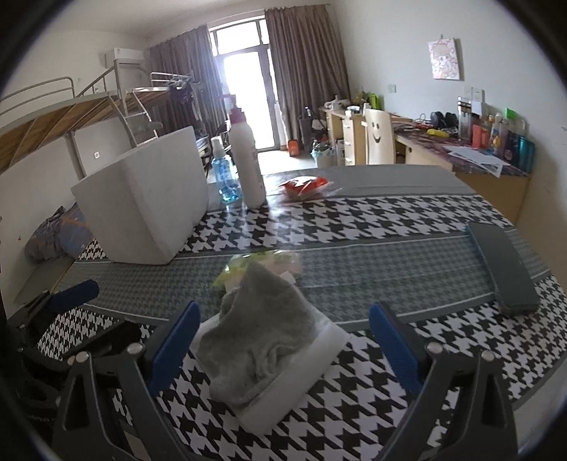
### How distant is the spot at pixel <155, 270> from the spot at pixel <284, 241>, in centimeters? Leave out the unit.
19.0

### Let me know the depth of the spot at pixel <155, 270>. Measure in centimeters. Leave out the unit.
27.2

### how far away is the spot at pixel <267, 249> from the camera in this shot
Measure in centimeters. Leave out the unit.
27.6

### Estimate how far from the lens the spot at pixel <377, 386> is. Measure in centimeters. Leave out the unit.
12.4

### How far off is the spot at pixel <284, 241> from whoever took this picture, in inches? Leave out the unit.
11.1

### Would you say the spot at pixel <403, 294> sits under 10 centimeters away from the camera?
No

